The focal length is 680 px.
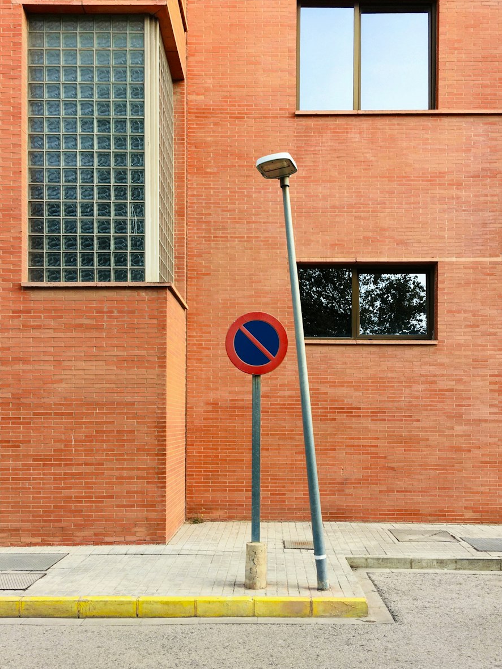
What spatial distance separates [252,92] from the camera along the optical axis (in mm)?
10262

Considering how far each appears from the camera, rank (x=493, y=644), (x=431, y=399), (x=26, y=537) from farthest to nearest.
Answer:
(x=431, y=399) > (x=26, y=537) > (x=493, y=644)

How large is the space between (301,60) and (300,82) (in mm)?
381

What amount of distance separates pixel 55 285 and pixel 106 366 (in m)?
1.16

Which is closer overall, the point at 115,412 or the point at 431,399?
the point at 115,412

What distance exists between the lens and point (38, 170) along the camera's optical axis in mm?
8535

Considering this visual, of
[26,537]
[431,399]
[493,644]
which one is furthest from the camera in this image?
[431,399]

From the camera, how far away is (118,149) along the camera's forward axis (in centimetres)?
859

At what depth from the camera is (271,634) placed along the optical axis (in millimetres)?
5541

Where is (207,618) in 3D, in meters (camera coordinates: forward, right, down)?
(5.94, -0.38, 2.49)

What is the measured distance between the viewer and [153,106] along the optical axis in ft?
28.4

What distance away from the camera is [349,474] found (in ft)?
32.1

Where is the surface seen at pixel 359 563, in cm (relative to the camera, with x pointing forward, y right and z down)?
(767, 123, 260)

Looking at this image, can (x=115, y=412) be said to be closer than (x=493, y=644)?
No

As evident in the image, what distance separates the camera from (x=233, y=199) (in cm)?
1019

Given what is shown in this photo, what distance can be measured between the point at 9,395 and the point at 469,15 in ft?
28.0

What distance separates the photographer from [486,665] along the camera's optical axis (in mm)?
4894

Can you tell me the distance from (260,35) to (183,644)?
28.1ft

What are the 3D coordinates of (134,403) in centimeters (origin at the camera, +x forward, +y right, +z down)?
(830, -142, 84)

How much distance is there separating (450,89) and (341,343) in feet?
13.6

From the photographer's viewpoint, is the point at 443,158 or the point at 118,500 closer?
the point at 118,500

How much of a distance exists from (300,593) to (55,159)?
5909 millimetres

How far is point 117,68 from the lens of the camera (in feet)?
28.3
